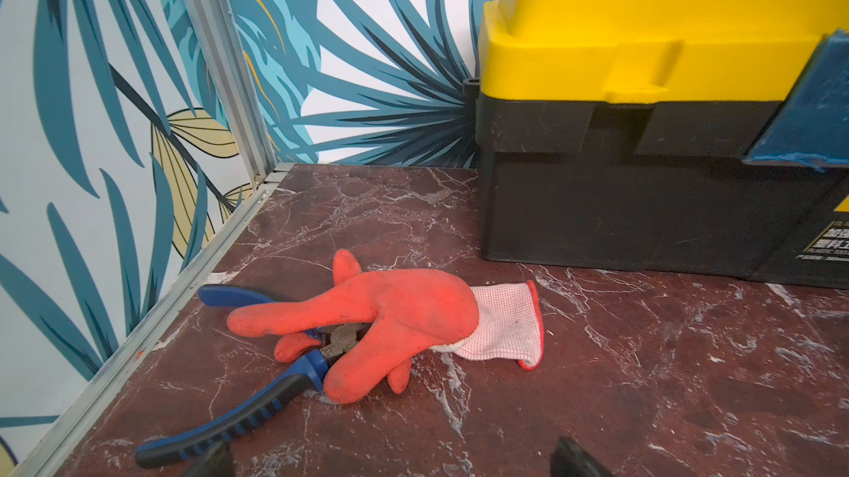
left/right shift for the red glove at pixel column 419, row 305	Right 1.9 centimeters.
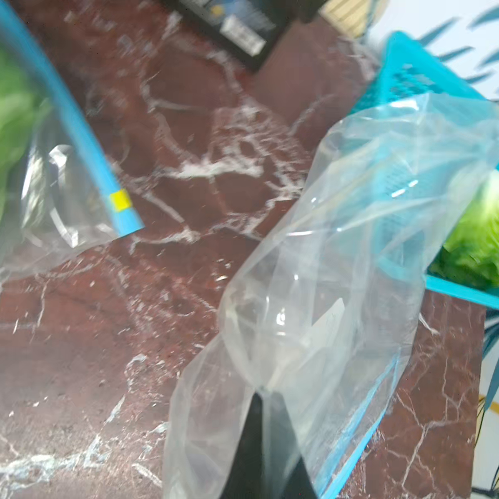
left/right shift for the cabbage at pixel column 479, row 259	Right 28.8 centimeters.
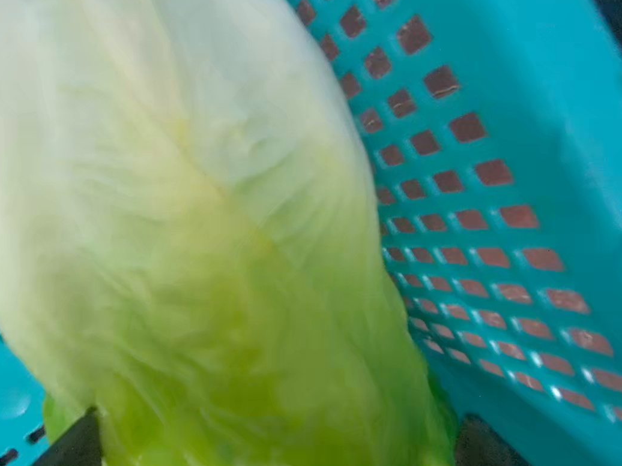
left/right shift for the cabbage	Left 2.4 centimeters.
